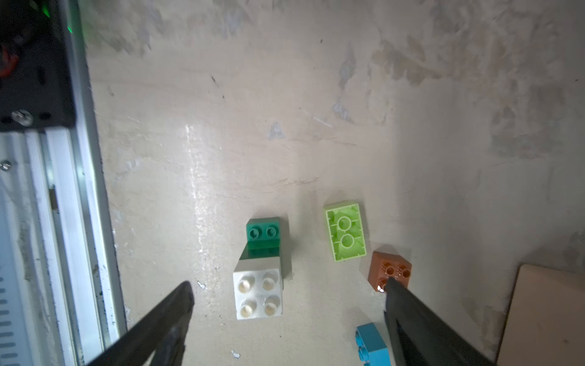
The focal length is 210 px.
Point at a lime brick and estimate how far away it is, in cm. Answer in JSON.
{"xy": [346, 232], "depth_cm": 19.9}
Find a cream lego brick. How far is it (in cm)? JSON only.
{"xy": [258, 293], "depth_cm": 13.9}
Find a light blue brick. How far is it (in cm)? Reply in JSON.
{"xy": [370, 345], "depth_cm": 19.9}
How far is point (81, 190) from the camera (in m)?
0.208
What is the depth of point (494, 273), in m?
0.227
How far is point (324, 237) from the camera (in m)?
0.218
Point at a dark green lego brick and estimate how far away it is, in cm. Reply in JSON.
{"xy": [264, 234], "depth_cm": 19.5}
